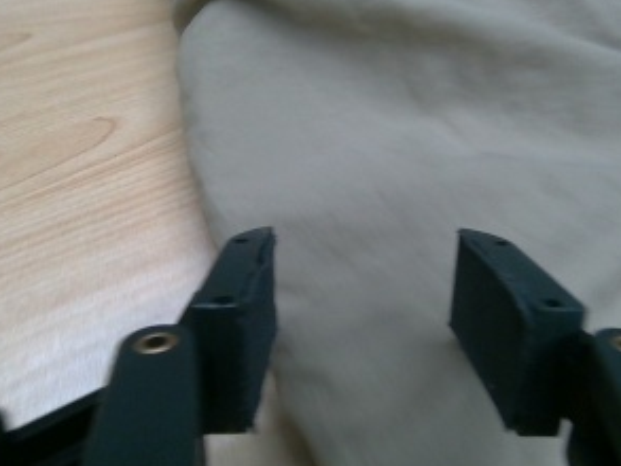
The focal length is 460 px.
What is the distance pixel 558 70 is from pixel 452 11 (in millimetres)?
52

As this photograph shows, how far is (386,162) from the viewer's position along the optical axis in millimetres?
168

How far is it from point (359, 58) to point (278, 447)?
0.494 feet

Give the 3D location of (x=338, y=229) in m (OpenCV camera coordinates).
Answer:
(0.009, -0.001, 0.145)

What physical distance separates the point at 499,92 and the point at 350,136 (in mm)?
69

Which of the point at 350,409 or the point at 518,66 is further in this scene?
the point at 518,66

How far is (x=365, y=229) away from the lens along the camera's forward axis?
0.147 metres

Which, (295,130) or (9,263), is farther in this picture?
(295,130)

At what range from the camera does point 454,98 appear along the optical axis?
0.187m

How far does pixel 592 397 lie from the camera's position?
0.065m

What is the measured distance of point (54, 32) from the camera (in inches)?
7.76

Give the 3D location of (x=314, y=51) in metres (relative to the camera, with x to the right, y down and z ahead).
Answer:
(0.002, -0.075, 0.190)

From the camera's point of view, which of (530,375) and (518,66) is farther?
(518,66)

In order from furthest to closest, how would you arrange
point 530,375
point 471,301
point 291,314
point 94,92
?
point 94,92 → point 291,314 → point 471,301 → point 530,375

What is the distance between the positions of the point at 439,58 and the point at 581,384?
0.155 metres

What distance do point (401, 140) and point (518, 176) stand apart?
4.5 cm

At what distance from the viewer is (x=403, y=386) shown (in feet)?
0.347

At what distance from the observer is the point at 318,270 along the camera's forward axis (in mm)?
134

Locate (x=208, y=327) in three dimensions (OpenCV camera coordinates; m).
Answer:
(-0.016, 0.015, 0.074)

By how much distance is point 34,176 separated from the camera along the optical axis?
0.157 m

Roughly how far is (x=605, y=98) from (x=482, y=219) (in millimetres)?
90

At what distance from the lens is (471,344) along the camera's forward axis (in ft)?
0.306

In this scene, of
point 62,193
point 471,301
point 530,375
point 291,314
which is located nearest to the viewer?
point 530,375
